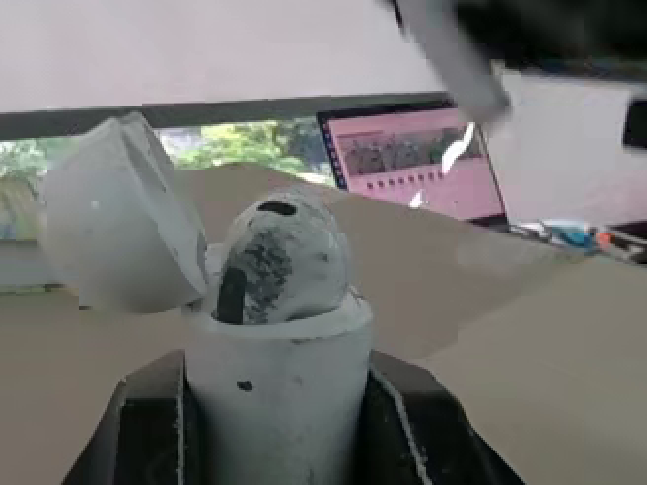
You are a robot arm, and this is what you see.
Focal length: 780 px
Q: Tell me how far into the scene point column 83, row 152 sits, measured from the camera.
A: From where the picture was taken, point column 83, row 152 is about 3.1 inches away.
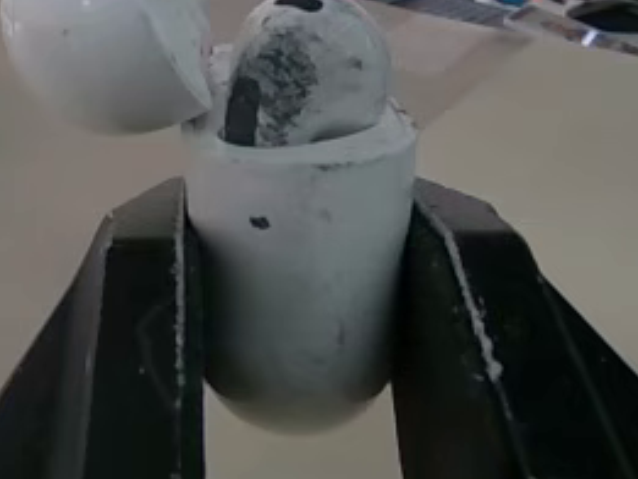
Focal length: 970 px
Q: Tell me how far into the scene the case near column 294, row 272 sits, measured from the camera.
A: From where the picture was taken, the case near column 294, row 272 is about 3.1 inches away.
